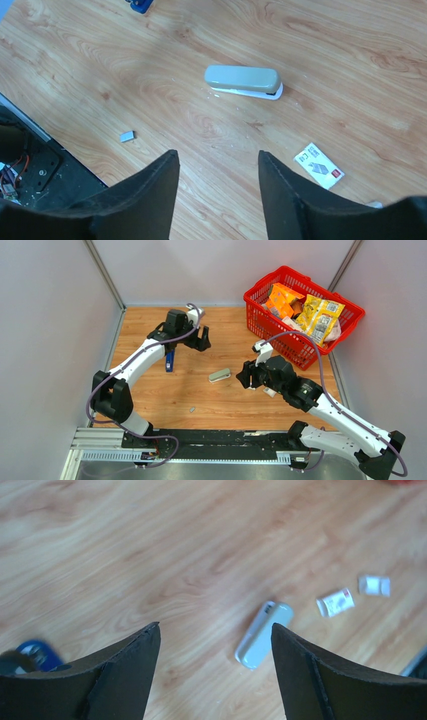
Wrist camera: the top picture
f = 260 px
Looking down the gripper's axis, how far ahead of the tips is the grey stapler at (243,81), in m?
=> Approximately 0.171 m.
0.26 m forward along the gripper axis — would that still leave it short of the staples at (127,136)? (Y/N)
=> N
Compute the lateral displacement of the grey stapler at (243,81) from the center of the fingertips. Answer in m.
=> 0.036 m to the right, roughly.
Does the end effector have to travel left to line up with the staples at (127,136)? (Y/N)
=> Y
